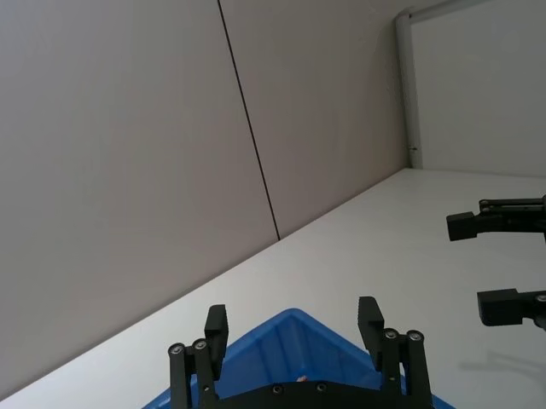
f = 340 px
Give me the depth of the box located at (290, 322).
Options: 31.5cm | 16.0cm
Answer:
31.5cm
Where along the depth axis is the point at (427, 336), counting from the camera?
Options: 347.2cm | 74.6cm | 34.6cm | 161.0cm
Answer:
34.6cm
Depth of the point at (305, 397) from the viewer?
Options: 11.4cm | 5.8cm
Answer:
11.4cm
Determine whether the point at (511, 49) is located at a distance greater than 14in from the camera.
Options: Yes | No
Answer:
Yes
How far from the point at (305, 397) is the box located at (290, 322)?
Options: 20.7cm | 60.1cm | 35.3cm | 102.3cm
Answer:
20.7cm
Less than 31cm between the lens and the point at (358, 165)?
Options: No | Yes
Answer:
No
